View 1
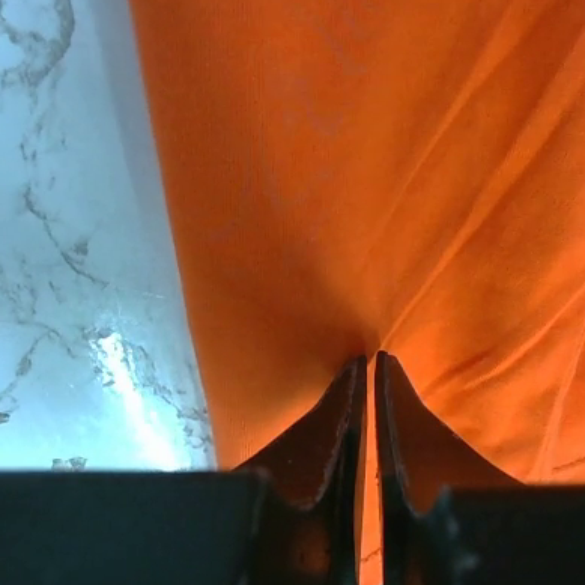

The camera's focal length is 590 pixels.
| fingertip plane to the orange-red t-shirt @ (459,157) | 28 mm. |
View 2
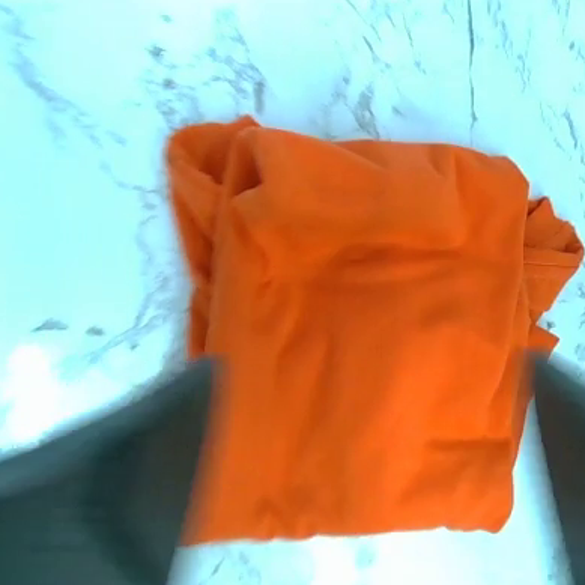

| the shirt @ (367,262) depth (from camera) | 319 mm. |
